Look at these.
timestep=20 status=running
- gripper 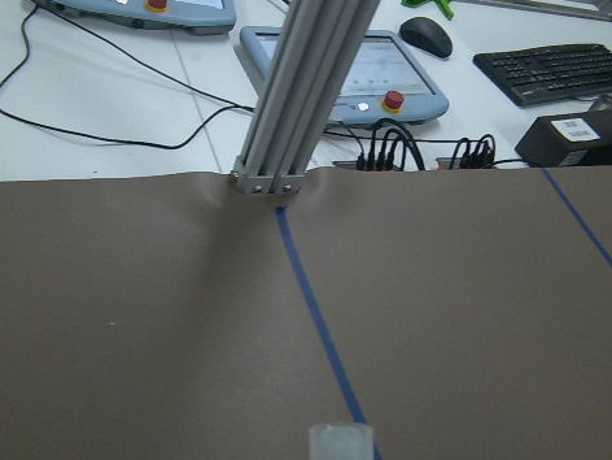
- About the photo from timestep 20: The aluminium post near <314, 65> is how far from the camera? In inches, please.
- It's 19.7 in away.
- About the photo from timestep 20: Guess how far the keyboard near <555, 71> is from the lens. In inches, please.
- 48.3 in from the camera.
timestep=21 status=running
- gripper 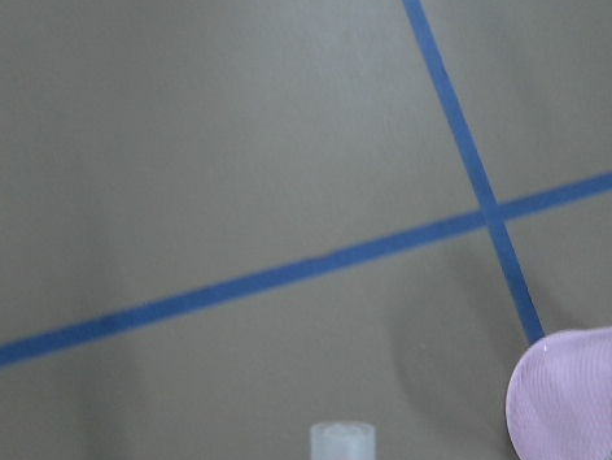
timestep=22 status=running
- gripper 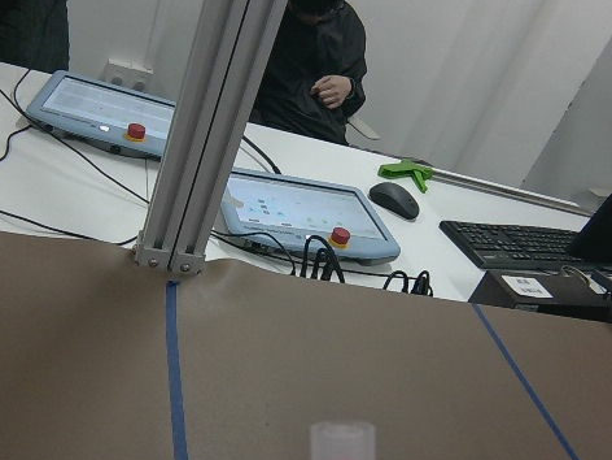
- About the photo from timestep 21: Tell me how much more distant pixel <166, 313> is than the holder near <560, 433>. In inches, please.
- Depth difference is 1.8 in.
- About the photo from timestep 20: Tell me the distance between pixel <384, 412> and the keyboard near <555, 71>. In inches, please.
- Roughly 38.7 in in a straight line.
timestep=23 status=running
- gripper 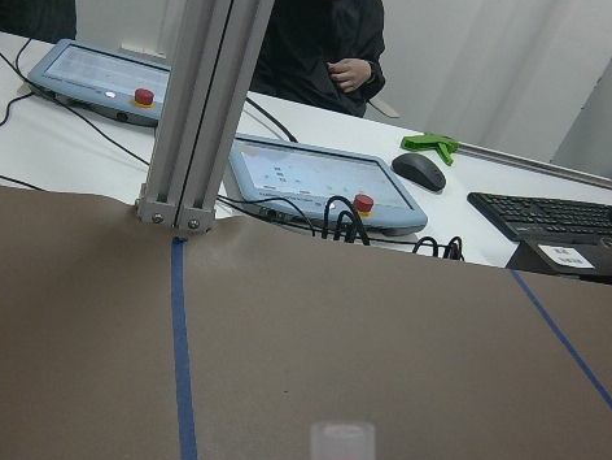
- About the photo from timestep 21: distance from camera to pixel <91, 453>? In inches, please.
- I'd say 10.7 in.
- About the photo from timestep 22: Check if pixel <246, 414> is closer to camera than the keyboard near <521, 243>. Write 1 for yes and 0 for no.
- 1
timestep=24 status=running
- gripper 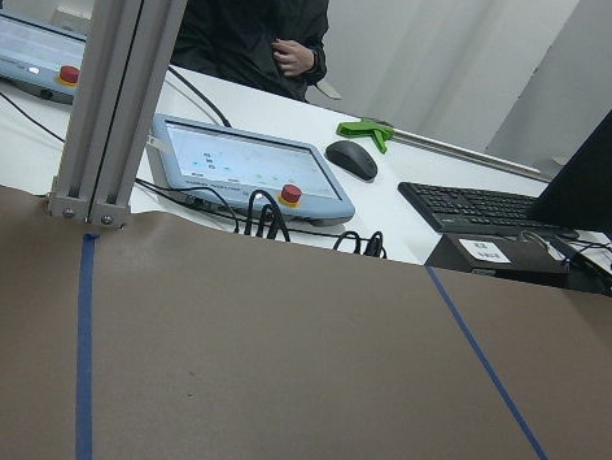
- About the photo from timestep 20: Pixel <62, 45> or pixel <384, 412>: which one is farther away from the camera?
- Pixel <62, 45> sits farther back.
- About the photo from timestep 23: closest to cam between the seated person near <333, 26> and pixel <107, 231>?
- Pixel <107, 231> is in front.
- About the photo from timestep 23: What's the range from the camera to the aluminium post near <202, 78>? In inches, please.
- 18.9 in or so.
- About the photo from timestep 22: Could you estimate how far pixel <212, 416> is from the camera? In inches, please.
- It's about 18.9 in away.
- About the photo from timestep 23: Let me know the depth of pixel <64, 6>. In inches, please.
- 49.1 in, roughly.
